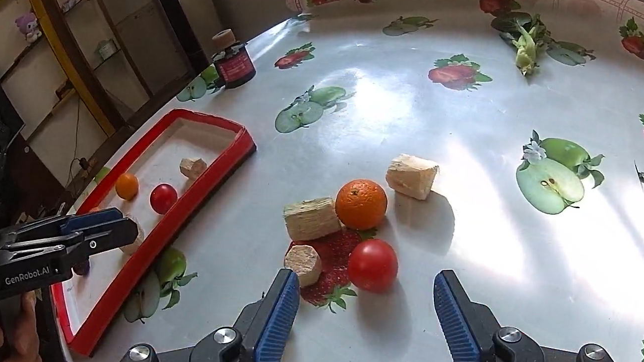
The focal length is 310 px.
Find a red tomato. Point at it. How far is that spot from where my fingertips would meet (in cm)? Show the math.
Where the fingertips would meet: at (367, 281), depth ≈ 12.9 cm
Red tomato: at (373, 265), depth ≈ 17.7 cm
Ahead = object depth − fingertip depth = 17.7 − 12.9 = 4.8 cm
Right of the fingertips ≈ 0.4 cm
Down from the fingertips ≈ 0.4 cm
Distance = √(ahead² + right² + down²) = √(4.8² + 0.4² + 0.4²) = 4.8 cm
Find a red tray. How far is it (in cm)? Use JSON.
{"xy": [168, 233], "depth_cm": 24.1}
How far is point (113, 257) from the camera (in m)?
0.256
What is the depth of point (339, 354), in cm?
16.9
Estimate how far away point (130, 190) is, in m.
0.305
